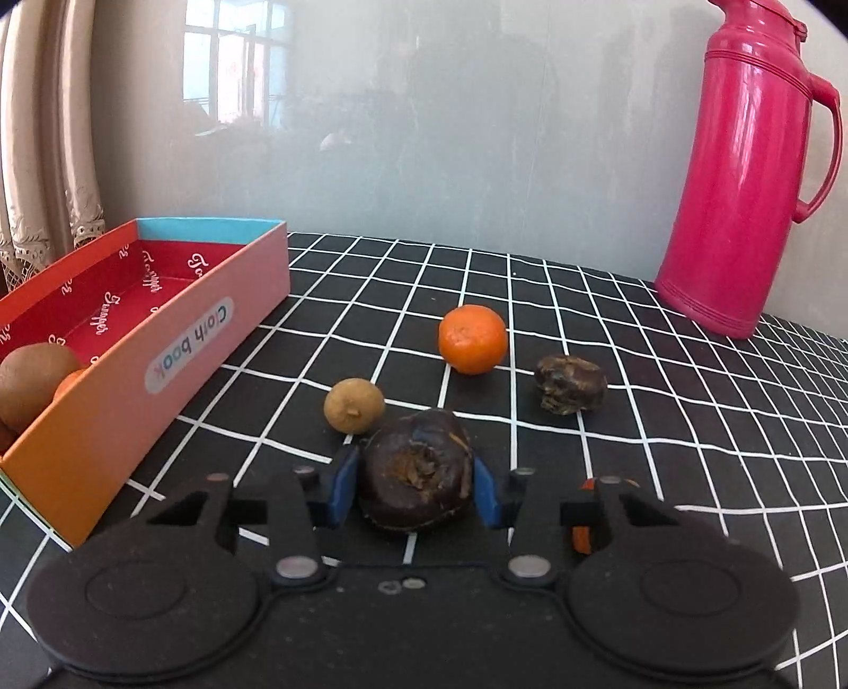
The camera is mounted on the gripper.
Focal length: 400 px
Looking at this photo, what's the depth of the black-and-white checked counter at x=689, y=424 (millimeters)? 202 mm
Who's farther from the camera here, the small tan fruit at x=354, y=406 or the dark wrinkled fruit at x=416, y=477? the small tan fruit
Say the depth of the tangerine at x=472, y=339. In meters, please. 0.209 m
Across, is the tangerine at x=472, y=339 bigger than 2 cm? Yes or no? yes
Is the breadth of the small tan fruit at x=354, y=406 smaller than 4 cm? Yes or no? yes
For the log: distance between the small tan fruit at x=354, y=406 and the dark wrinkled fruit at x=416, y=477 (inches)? 2.4 in
